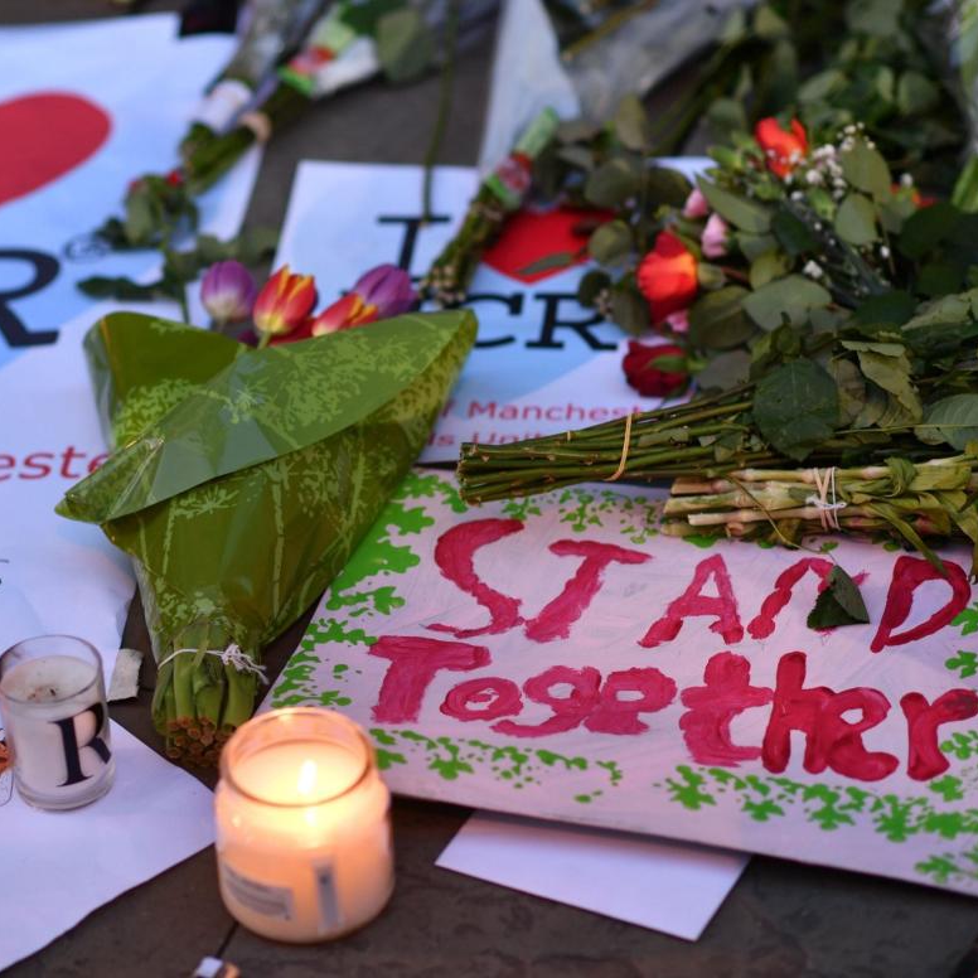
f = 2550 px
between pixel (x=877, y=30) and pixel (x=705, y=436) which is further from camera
Pixel (x=877, y=30)
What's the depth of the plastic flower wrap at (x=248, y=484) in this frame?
About 1.37 meters
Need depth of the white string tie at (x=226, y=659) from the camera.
About 1.32 meters
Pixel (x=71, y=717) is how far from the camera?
About 1.25 meters
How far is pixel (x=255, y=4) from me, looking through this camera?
About 1.96 meters
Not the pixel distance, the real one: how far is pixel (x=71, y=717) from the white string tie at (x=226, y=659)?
About 0.10 meters
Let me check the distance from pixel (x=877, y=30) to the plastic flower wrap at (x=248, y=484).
About 0.66 meters
